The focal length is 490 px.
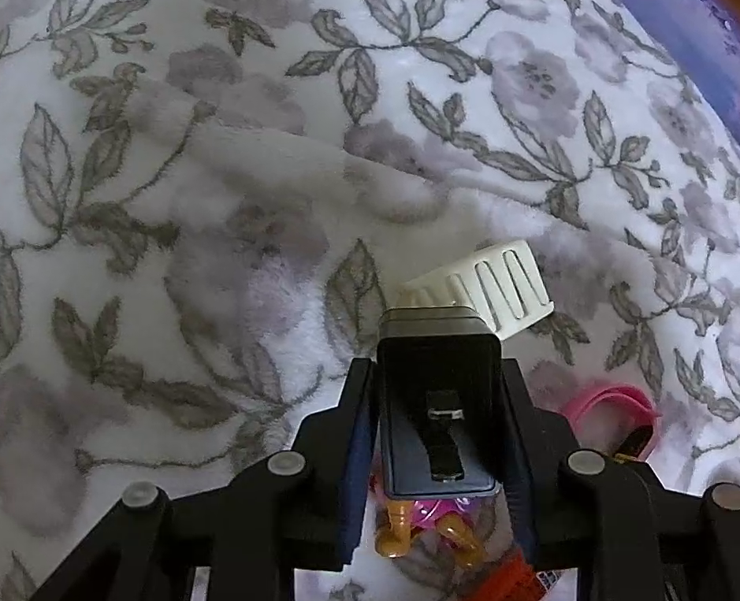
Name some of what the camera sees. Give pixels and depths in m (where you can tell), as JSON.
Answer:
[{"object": "small black box-shaped clip", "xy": [437, 417], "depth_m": 0.109}, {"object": "white ribbed cap", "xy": [495, 287], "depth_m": 0.160}, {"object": "pink band", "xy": [612, 408]}]

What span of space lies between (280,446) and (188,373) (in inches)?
1.68

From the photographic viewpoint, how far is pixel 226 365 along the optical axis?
173 millimetres

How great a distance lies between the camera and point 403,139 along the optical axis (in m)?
0.212

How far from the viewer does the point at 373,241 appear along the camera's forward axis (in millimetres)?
197

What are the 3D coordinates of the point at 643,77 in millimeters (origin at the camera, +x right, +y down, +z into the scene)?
(193, -157, 278)

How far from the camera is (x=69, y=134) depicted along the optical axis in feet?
0.550

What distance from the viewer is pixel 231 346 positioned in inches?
6.86

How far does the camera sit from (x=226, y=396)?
0.559 ft

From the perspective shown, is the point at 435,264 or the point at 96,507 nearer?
the point at 96,507

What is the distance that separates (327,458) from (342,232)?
0.401 ft

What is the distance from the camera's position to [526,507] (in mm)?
75

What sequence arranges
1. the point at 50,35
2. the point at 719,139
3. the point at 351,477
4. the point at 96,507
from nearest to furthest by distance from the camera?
the point at 351,477
the point at 96,507
the point at 50,35
the point at 719,139

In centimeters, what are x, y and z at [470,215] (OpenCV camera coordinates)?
(4.3, -3.6, 20.1)

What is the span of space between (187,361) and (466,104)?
0.580 ft

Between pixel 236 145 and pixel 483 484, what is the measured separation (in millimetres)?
152

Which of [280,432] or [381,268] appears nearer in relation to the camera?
[280,432]

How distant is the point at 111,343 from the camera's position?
0.161 meters
